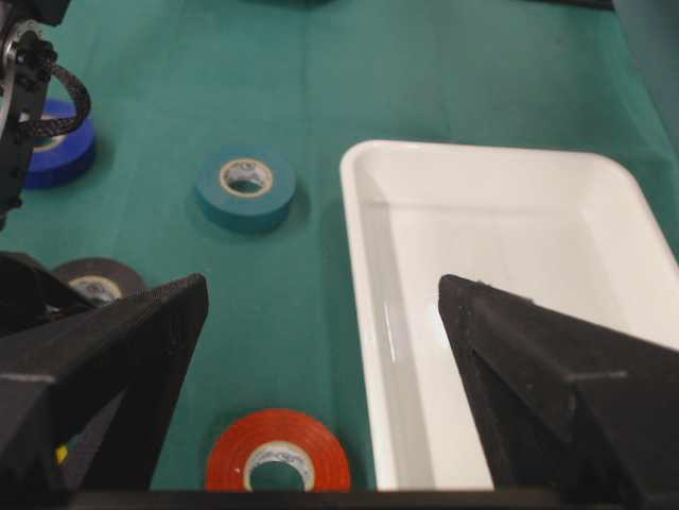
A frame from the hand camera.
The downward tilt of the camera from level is 50 degrees.
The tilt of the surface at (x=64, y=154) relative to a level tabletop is 0 degrees.
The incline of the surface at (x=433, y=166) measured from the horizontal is 74 degrees.
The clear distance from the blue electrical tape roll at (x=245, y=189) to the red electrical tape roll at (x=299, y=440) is 0.135 m.
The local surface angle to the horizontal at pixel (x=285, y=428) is 1 degree.
